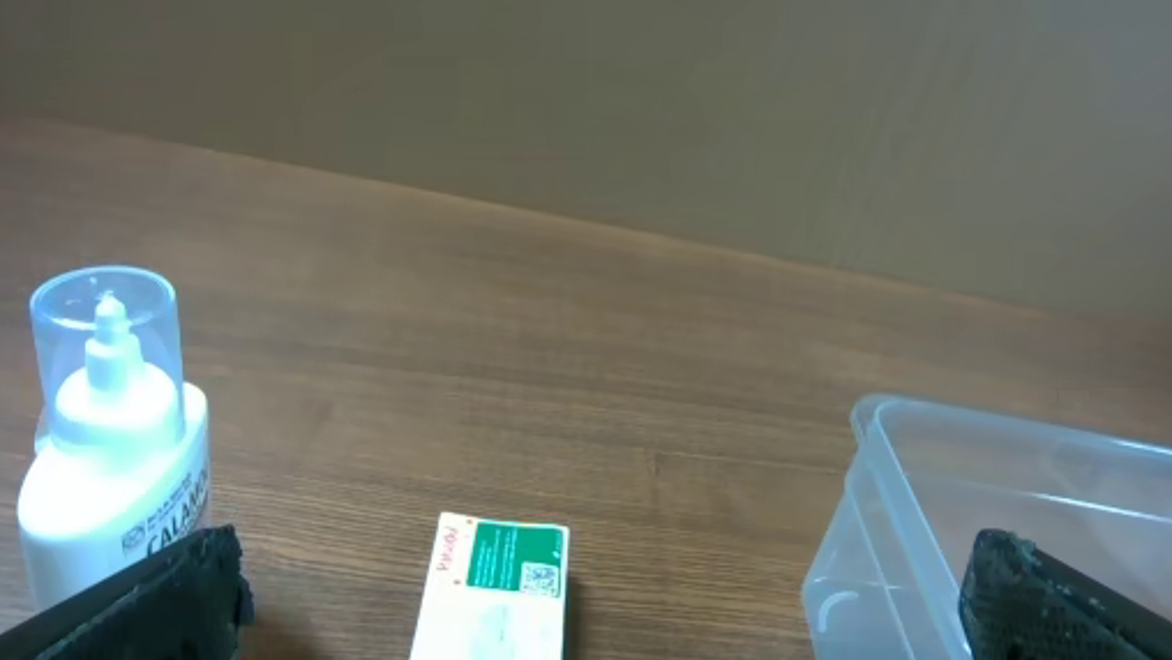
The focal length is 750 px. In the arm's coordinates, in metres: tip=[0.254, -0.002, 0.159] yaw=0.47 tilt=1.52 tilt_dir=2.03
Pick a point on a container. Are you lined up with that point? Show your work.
Container: pixel (1163, 518)
Going straight down, the gripper lands: below the picture
Error right in the picture ≈ 0.268 m
Error up in the picture ≈ 0.166 m
Picture right, in the arm's axes = (cos(yaw), sin(yaw)) = (cos(0.47), sin(0.47)) = (0.892, 0.453)
Picture up, in the arm's axes = (-sin(yaw), cos(yaw)) = (-0.453, 0.892)
Move = error right · picture right + error up · picture up = 0.268 · (0.892, 0.453) + 0.166 · (-0.453, 0.892) = (0.164, 0.269) m
New position = tip + move = (0.254, -0.002) + (0.164, 0.269) = (0.418, 0.267) m
Length of the move = √(0.164² + 0.269²) = 0.315 m
Lined up (within 0.02 m)? 0.315 ≥ 0.02, so no
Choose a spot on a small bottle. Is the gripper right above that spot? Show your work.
Small bottle: pixel (111, 499)
Going straight down, the gripper lands: below the picture
Error right in the picture ≈ -0.107 m
Error up in the picture ≈ 0.070 m
Picture right, in the arm's axes = (cos(yaw), sin(yaw)) = (cos(0.47), sin(0.47)) = (0.892, 0.453)
Picture up, in the arm's axes = (-sin(yaw), cos(yaw)) = (-0.453, 0.892)
Move = error right · picture right + error up · picture up = -0.107 · (0.892, 0.453) + 0.070 · (-0.453, 0.892) = (-0.127, 0.014) m
New position = tip + move = (0.254, -0.002) + (-0.127, 0.014) = (0.127, 0.012) m
Length of the move = √((-0.127)² + 0.014²) = 0.128 m
Lined up (within 0.02 m)? 0.128 ≥ 0.02, so no
